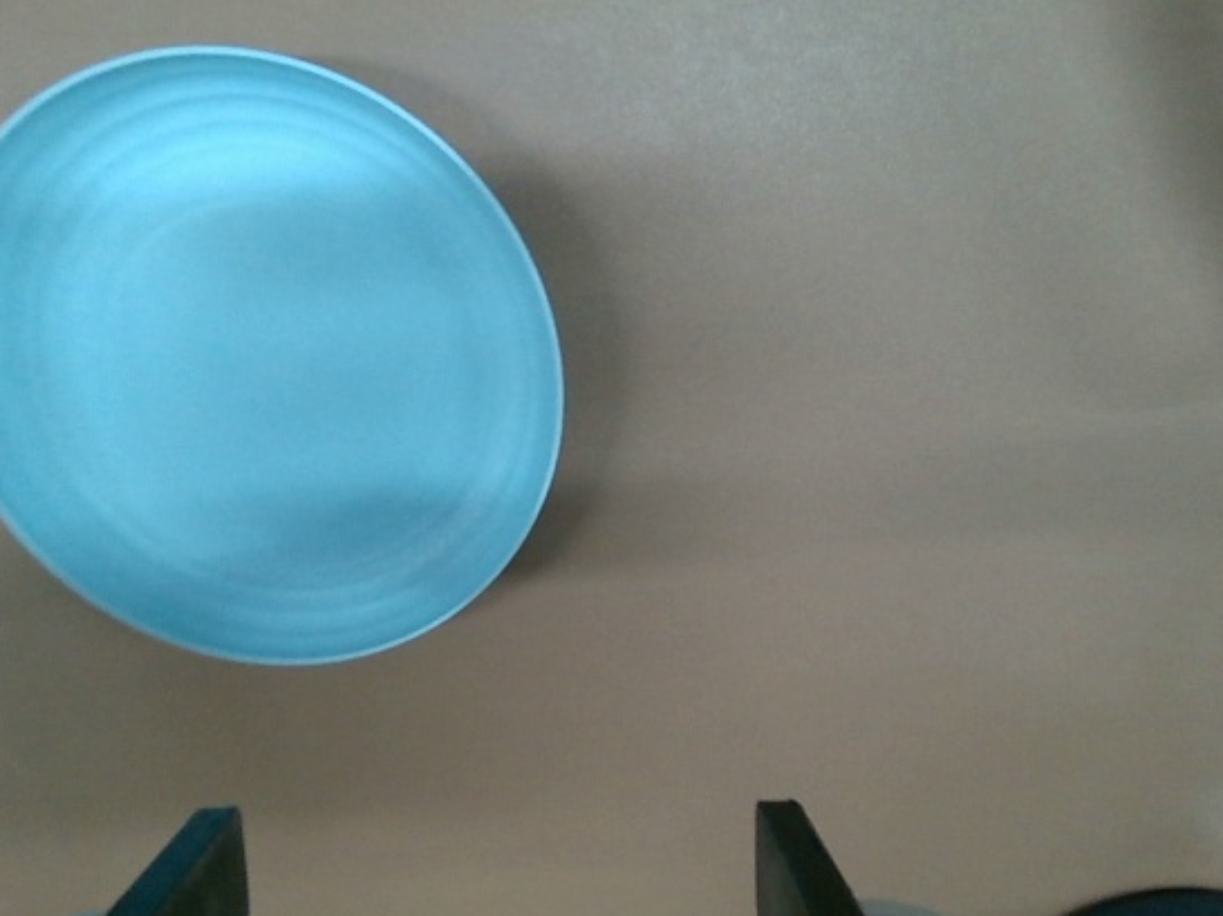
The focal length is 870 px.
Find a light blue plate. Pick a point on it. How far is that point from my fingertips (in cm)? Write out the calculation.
Where the fingertips would meet: pixel (503, 814), depth ≈ 16.4 cm
Light blue plate: pixel (245, 328), depth ≈ 28.6 cm
Forward = object depth − fingertip depth = 28.6 − 16.4 = 12.2 cm
Right of the fingertips ≈ -9.4 cm
Down from the fingertips ≈ -11.6 cm
Distance = √(forward² + right² + down²) = √(12.2² + (-9.4)² + (-11.6)²) = 19.3 cm
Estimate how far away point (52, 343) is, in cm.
28.7
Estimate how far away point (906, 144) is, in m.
0.257
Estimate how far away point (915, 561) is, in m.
0.309
